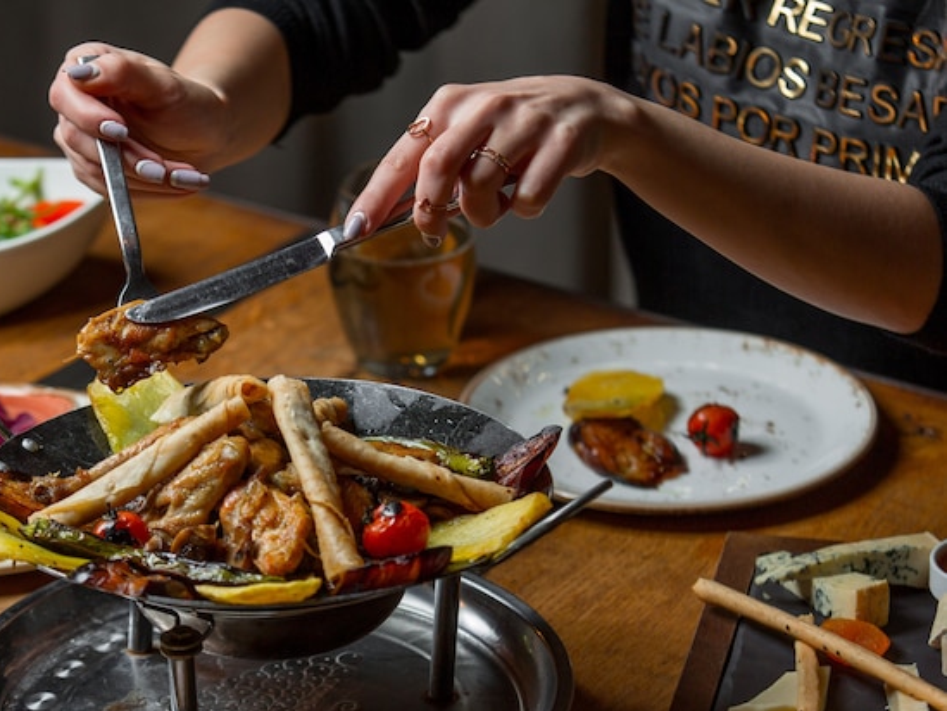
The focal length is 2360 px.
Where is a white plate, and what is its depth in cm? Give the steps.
Location: (696, 371)
Opposite edges: (468, 389), (875, 430)
Size in pixels = √((875 − 468)² + (430 − 389)²) = 409 px
Physical size ≈ 25.3 cm
Depth = focal length × physical size ÷ size in pixels = 2360 × 25.3 ÷ 409 = 146.0 cm
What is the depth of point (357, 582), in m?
1.018
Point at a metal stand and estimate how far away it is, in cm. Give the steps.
Location: (187, 679)
Opposite edges: (173, 703), (456, 634)
Size in pixels = √((456 − 173)² + (703 − 634)²) = 291 px
Physical size ≈ 13.3 cm
Depth = focal length × physical size ÷ size in pixels = 2360 × 13.3 ÷ 291 = 107.9 cm
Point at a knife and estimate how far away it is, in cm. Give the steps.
Location: (264, 270)
Opposite edges: (133, 321), (513, 176)
Size in pixels = √((513 − 133)² + (321 − 176)²) = 407 px
Physical size ≈ 19.7 cm
Depth = focal length × physical size ÷ size in pixels = 2360 × 19.7 ÷ 407 = 114.2 cm
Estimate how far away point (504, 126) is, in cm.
116.3
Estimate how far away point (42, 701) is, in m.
1.175
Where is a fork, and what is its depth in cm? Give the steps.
Location: (125, 223)
Opposite edges: (88, 57), (140, 299)
Size in pixels = √((140 − 88)² + (299 − 57)²) = 248 px
Physical size ≈ 12.9 cm
Depth = focal length × physical size ÷ size in pixels = 2360 × 12.9 ÷ 248 = 122.8 cm
